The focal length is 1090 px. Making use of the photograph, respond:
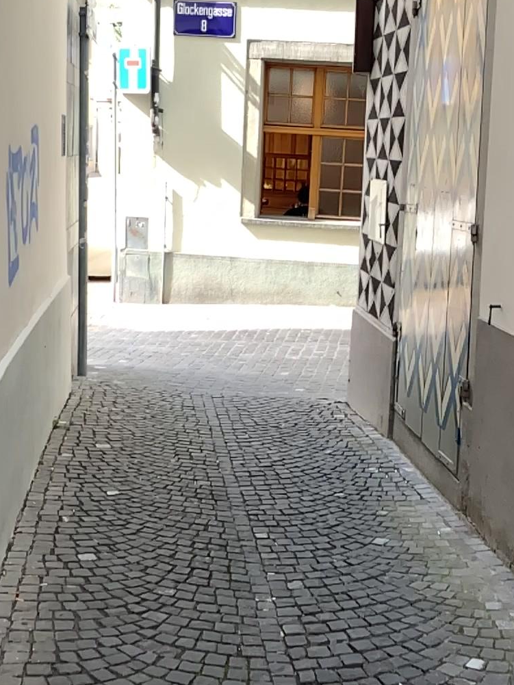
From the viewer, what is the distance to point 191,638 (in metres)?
3.76

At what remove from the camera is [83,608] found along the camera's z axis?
12.9ft

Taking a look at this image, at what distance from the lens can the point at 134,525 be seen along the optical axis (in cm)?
489

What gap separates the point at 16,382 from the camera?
479 cm

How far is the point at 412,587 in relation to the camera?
170 inches

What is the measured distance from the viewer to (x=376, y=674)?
3.55 m

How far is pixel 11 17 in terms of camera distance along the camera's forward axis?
179 inches
